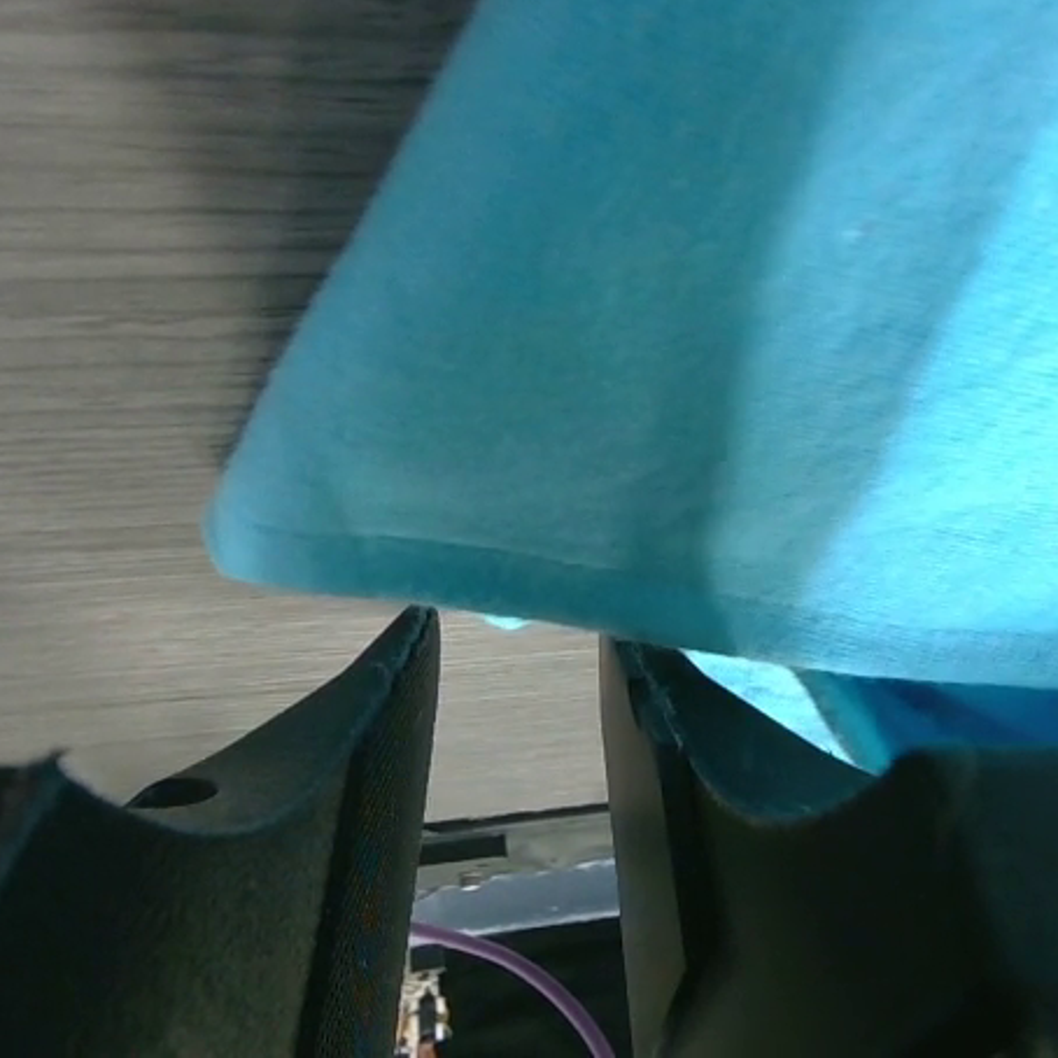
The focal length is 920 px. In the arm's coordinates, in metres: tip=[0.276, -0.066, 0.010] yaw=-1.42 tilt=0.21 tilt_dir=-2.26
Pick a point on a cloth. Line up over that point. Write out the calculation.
Cloth: pixel (802, 301)
Going straight down, the gripper lands at: (519, 596)
Offset right in the picture ≈ 0.017 m
Offset up in the picture ≈ 0.091 m
Picture right, in the arm's axes = (cos(yaw), sin(yaw)) = (cos(-1.42), sin(-1.42)) = (0.150, -0.989)
Picture up, in the arm's axes = (-sin(yaw), cos(yaw)) = (0.989, 0.150)
Move = offset right × picture right + offset up × picture up = 0.017 × (0.150, -0.989) + 0.091 × (0.989, 0.150) = (0.093, -0.003) m
Target = tip + move = (0.276, -0.066) + (0.093, -0.003) = (0.369, -0.069) m
Distance to move = √(0.093² + (-0.003)²) = 0.093 m
Lined up already (within 0.02 m)? 0.093 ≥ 0.02, so no
